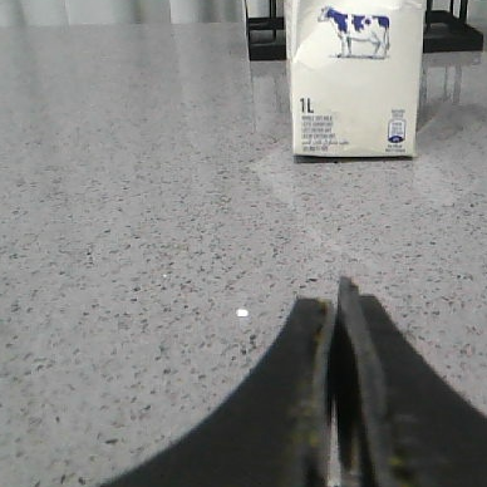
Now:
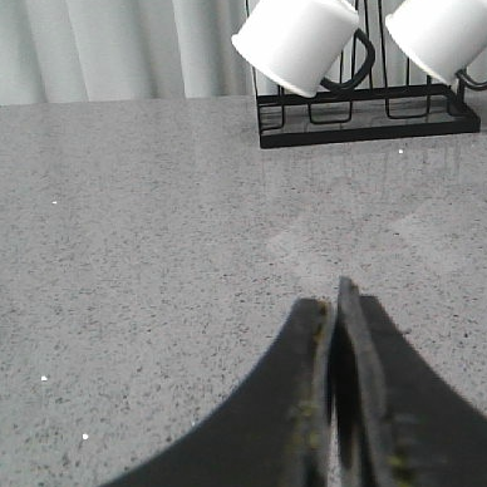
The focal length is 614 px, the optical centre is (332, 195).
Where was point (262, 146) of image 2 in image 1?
[252, 60]
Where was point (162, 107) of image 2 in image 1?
[147, 32]
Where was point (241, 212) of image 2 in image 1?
[227, 109]
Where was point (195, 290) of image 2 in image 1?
[174, 169]
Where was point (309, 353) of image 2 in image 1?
on the gripper
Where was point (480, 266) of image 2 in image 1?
[486, 152]
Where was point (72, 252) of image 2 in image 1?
[41, 139]
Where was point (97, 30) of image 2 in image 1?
out of view
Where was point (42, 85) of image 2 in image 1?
[19, 8]
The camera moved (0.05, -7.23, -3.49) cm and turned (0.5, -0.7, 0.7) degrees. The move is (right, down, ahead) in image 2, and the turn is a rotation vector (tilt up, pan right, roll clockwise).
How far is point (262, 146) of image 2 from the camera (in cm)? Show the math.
In image 1: (252, 60)
Lens distortion: small
Corrected for the turn = (252, 60) rotated by (-0.5, 0.7, -0.7) degrees = (258, 67)
Shift in y = 67 - 146 = -79 px
Pixels from centre = 67 - 195 = -128 px
Depth = (focal length * move down - pixels from centre * move ahead) / shift = (614 * (-7.23) - (-128) * (-3.49)) / (-79) = (-4439.22 - 446.72) / (-79) = -4885.94 / (-79) = 61.8 cm
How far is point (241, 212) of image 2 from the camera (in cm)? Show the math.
In image 1: (227, 109)
Lens distortion: small
Corrected for the turn = (227, 109) rotated by (-0.5, 0.7, -0.7) degrees = (234, 116)
Shift in y = 116 - 212 = -96 px
Pixels from centre = 116 - 195 = -79 px
Depth = (focal length * move down - pixels from centre * move ahead) / shift = (614 * (-7.23) - (-79) * (-3.49)) / (-96) = (-4439.22 - 275.71) / (-96) = -4714.93 / (-96) = 49.1 cm
